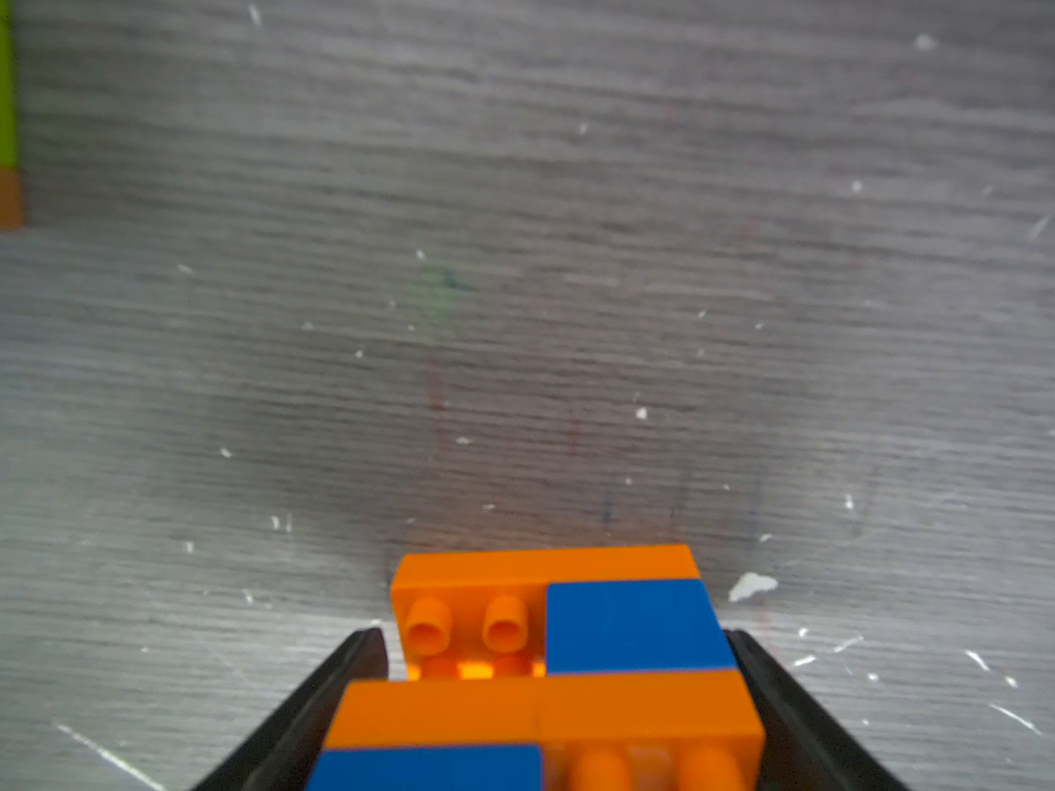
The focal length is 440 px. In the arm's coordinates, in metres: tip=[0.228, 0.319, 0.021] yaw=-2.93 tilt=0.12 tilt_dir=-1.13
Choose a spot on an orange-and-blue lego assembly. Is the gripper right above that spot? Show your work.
Orange-and-blue lego assembly: pixel (574, 685)
Where the gripper would land: (567, 617)
Gap right in the image ≈ 0.002 m
Gap up in the image ≈ 0.017 m, ignoring height (the point only appears below the landing spot because of the viewpoint)
Image right, in the arm's axes = (cos(yaw), sin(yaw)) = (cos(-2.93), sin(-2.93)) = (-0.978, -0.210)
Image up, in the arm's axes = (-sin(yaw), cos(yaw)) = (0.210, -0.978)
Move = gap right × image right + gap up × image up = 0.002 × (-0.978, -0.210) + 0.017 × (0.210, -0.978) = (0.002, -0.017) m
Target = tip + move = (0.228, 0.319) + (0.002, -0.017) = (0.230, 0.302) m
Distance to move = √(0.002² + (-0.017)²) = 0.017 m
Lined up (within 0.02 m)? 0.017 < 0.02, so yes
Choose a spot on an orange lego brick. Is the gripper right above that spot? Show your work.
Orange lego brick: pixel (640, 729)
Where the gripper would land: (567, 617)
Gap right in the image ≈ 0.012 m
Gap up in the image ≈ 0.016 m, ignoring height (the point only appears below the landing spot because of the viewpoint)
Image right, in the arm's axes = (cos(yaw), sin(yaw)) = (cos(-2.93), sin(-2.93)) = (-0.978, -0.210)
Image up, in the arm's axes = (-sin(yaw), cos(yaw)) = (0.210, -0.978)
Move = gap right × image right + gap up × image up = 0.012 × (-0.978, -0.210) + 0.016 × (0.210, -0.978) = (-0.008, -0.018) m
Target = tip + move = (0.228, 0.319) + (-0.008, -0.018) = (0.220, 0.301) m
Distance to move = √((-0.008)² + (-0.018)²) = 0.01970 m
Lined up (within 0.02 m)? 0.01970 < 0.02, so yes
